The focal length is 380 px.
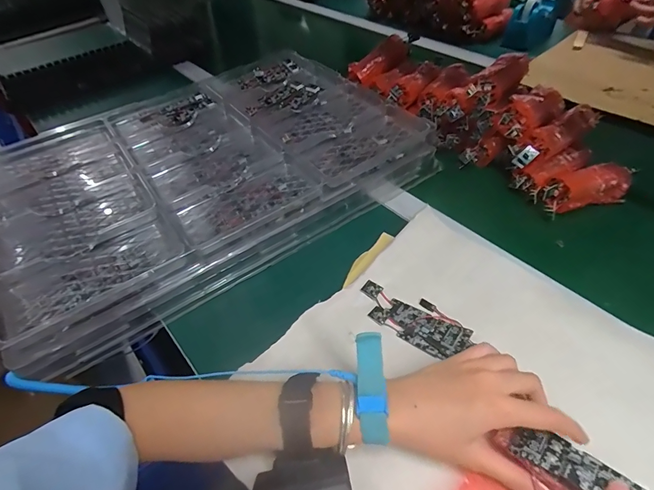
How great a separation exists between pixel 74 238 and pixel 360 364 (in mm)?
366

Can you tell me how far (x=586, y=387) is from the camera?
323 millimetres

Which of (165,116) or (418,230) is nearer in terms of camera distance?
(418,230)

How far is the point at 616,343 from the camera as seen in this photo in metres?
0.337

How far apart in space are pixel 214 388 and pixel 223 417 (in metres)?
0.024

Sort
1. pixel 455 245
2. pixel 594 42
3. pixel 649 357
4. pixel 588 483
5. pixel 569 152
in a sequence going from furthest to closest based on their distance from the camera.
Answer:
pixel 594 42, pixel 569 152, pixel 455 245, pixel 649 357, pixel 588 483

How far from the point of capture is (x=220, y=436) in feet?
0.985

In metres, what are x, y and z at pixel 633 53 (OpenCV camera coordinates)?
(0.624, -0.389, 0.764)

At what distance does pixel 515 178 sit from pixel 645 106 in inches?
13.10

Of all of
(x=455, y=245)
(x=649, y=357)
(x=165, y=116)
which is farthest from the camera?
(x=165, y=116)

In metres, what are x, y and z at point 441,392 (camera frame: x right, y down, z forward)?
(0.085, 0.110, 0.280)

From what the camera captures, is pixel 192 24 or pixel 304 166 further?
pixel 192 24

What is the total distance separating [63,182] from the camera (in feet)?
1.681

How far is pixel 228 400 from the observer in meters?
0.310

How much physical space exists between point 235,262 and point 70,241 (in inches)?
7.78

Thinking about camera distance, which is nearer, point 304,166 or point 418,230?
point 418,230

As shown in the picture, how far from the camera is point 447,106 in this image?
546 mm

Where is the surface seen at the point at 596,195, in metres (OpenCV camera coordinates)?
(0.341, -0.063, 0.476)

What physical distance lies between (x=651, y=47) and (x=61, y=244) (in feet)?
3.716

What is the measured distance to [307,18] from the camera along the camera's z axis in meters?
1.232

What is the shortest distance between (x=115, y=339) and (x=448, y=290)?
0.342 meters

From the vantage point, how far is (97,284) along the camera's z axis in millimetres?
391

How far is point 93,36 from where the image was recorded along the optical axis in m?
1.028
